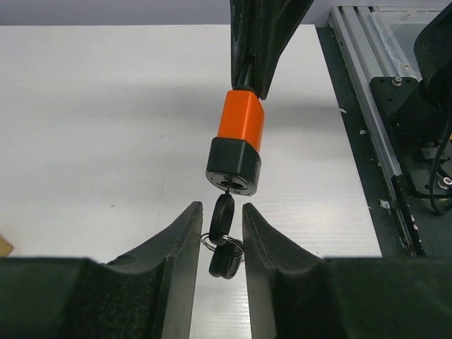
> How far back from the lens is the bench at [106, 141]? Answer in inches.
Roughly 14.3 in.
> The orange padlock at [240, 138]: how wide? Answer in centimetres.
Roughly 2.2 cm.
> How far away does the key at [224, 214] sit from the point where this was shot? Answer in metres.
Roughly 0.132 m.
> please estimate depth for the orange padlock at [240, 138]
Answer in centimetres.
Roughly 12.0 cm.
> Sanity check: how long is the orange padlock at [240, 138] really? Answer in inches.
Roughly 1.9 in.
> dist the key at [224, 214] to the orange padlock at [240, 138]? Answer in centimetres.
Roughly 3.8 cm.
